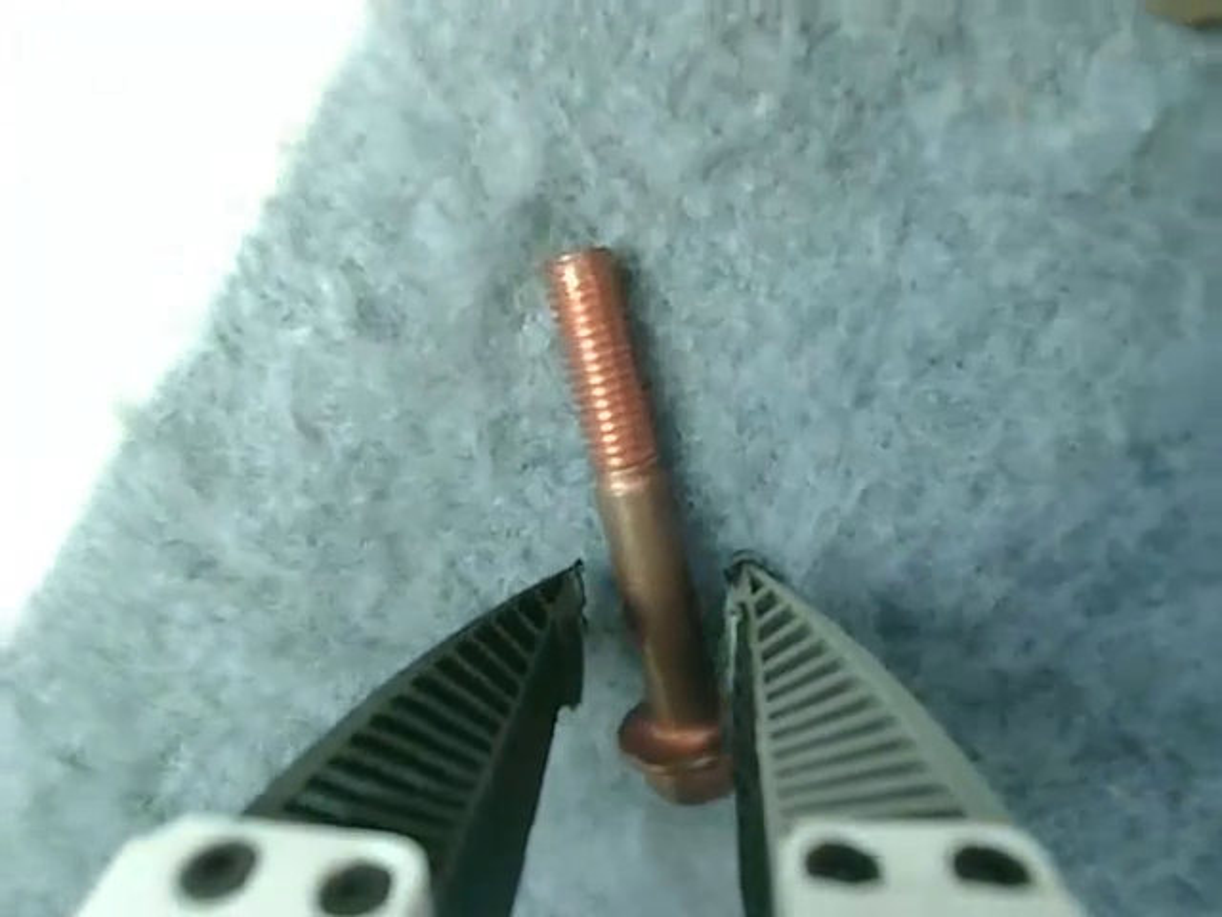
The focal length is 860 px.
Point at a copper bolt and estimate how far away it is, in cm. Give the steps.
Location: (631, 497)
Opposite edges: (590, 250), (682, 802)
Size in pixels = √((682 − 590)² + (802 − 250)²) = 560 px
Physical size ≈ 7.5 cm
Depth = focal length × physical size ÷ size in pixels = 860 × 7.5 ÷ 560 = 11.5 cm
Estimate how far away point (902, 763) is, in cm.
8.6
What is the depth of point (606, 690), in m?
0.130
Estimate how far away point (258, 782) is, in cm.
14.4
